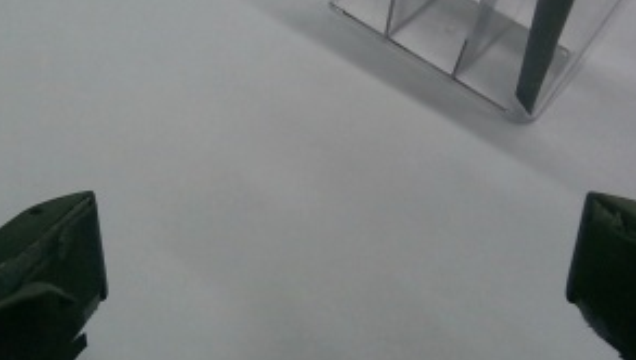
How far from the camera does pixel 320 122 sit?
0.736 feet

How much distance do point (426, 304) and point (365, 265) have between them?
0.027 m

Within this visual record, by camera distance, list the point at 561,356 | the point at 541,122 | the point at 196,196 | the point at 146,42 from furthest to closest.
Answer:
1. the point at 146,42
2. the point at 541,122
3. the point at 196,196
4. the point at 561,356

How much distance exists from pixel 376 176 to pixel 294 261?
54 mm

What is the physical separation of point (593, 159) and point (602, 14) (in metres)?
0.074

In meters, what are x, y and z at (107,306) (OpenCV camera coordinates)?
(-0.081, 0.049, 0.176)

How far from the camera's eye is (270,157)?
21.3 centimetres

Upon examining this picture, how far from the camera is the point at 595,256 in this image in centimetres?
8.2

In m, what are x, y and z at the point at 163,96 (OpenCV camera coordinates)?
(-0.077, -0.041, 0.230)

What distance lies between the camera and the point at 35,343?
0.211ft

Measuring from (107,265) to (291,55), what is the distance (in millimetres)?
137

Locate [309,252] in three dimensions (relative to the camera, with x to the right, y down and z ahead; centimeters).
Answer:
(-0.4, 2.9, 19.0)

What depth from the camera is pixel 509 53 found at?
8.05 inches

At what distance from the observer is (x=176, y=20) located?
0.258 meters

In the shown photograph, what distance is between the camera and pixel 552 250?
19.5 cm

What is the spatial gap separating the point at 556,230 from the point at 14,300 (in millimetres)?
197

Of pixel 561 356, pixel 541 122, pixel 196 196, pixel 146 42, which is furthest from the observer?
pixel 146 42

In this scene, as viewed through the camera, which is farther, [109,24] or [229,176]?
[109,24]

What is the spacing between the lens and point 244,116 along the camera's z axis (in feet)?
0.738

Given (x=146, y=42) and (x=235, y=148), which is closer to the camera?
(x=235, y=148)

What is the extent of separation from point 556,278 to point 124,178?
0.185 m

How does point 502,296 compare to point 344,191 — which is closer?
point 502,296

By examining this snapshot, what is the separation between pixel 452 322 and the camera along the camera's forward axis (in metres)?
0.179
